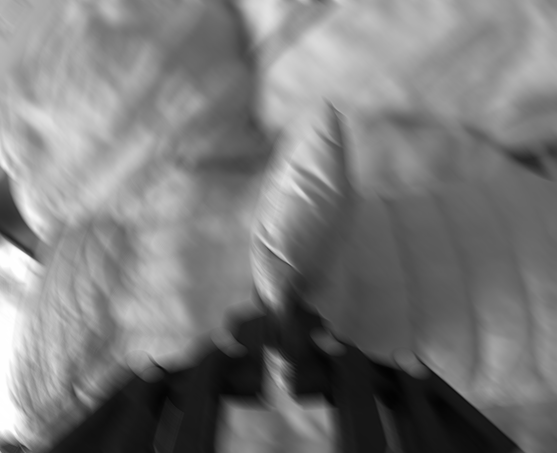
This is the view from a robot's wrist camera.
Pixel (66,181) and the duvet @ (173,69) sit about 31.0 centimetres from each other.
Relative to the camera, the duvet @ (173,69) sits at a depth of 25.5 centimetres.
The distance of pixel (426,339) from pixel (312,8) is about 30.5 centimetres.
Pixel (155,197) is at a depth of 33.8 centimetres.
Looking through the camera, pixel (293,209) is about 10.8 centimetres away.
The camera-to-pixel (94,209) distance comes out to 40.9 centimetres.
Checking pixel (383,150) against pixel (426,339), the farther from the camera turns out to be pixel (383,150).
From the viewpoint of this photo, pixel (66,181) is 37.8 centimetres away.
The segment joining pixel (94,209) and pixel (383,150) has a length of 46.9 centimetres.
